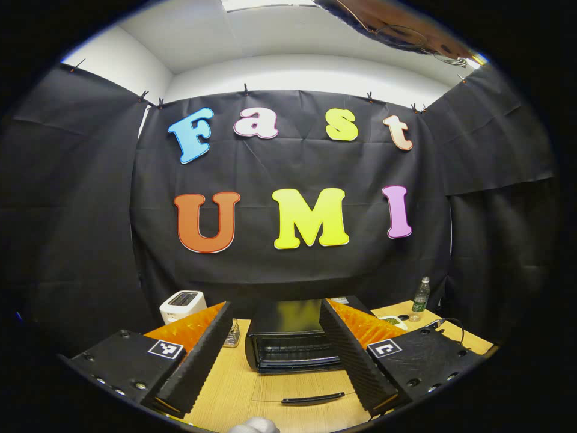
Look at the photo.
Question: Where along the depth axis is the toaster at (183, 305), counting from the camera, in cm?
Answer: 46.2 centimeters.

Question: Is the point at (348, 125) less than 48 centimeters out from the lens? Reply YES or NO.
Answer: NO.

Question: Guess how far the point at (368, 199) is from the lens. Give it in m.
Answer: 0.818 meters.

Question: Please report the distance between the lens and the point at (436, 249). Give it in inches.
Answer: 30.3 inches.

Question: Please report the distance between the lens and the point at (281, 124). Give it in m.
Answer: 0.823 meters.

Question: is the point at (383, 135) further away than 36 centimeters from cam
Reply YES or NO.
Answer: YES.

